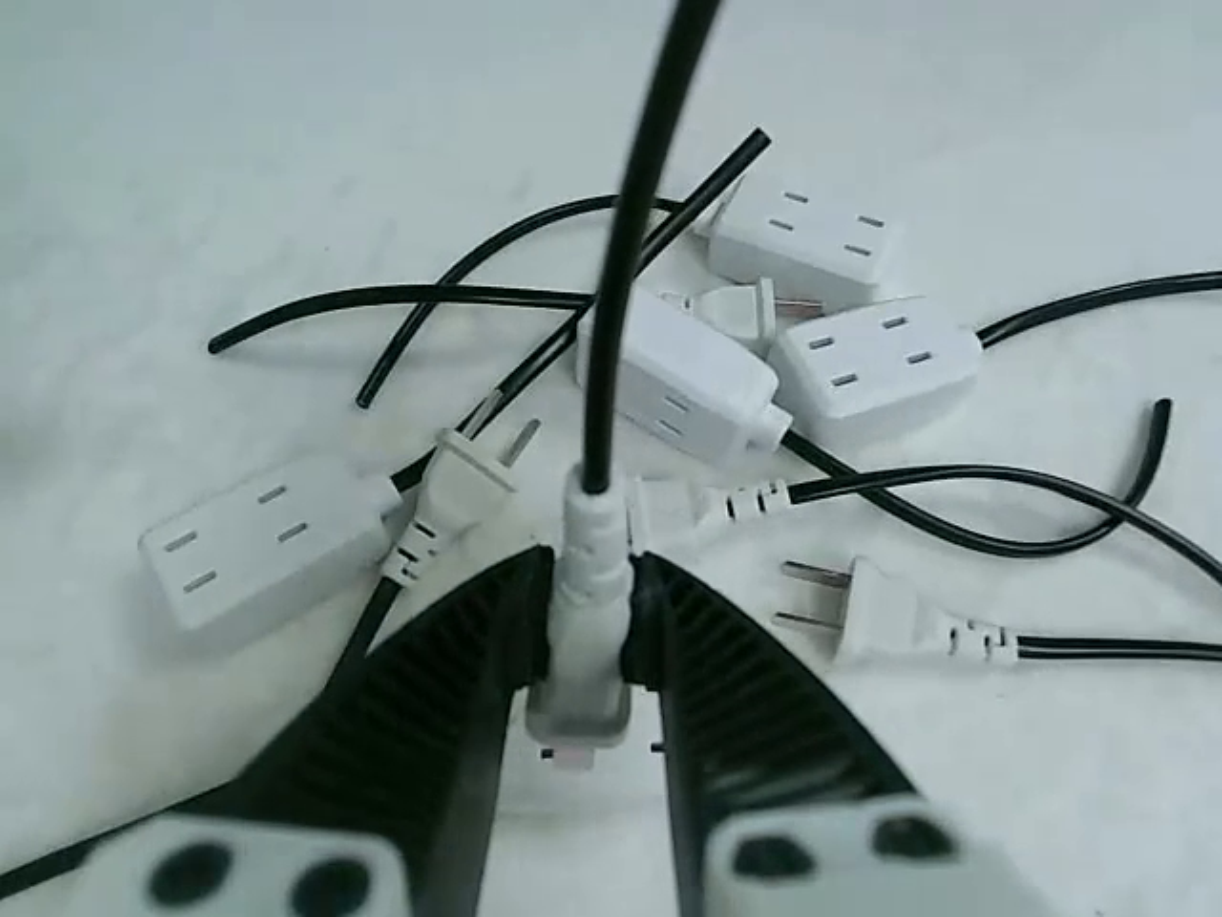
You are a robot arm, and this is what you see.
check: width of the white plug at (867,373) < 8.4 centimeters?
yes
